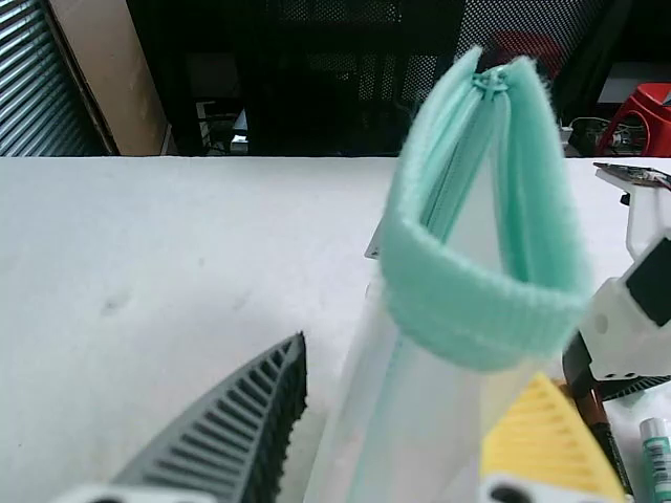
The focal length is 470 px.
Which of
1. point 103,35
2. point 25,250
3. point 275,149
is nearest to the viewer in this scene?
point 25,250

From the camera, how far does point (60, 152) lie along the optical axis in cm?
86.2

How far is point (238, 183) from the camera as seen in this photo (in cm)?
45.6

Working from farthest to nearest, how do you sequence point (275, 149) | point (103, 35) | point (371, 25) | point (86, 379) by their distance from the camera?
point (103, 35), point (275, 149), point (371, 25), point (86, 379)

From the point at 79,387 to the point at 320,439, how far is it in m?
0.147

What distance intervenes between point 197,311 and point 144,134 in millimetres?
937

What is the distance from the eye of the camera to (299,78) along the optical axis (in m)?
0.584

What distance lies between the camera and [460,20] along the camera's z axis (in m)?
0.525

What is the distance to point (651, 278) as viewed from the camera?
0.214 metres

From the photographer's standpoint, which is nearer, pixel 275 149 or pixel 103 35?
pixel 275 149

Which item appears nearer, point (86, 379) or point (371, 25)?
point (86, 379)

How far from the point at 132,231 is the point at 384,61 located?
0.350m

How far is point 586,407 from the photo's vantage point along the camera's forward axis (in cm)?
27.5

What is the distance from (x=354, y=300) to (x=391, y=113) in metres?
0.348

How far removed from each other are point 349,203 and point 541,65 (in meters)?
0.329

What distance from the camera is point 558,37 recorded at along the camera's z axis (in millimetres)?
552

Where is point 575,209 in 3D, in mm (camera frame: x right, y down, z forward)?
(211, -39, 421)

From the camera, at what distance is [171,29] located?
1.414m

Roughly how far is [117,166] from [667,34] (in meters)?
1.730

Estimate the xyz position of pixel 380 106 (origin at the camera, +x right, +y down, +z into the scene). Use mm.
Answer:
(55, -188, 607)

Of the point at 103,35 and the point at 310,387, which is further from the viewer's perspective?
the point at 103,35

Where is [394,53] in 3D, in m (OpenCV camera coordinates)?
(0.067, -0.233, 0.554)

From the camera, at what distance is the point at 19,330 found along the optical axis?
0.312 metres
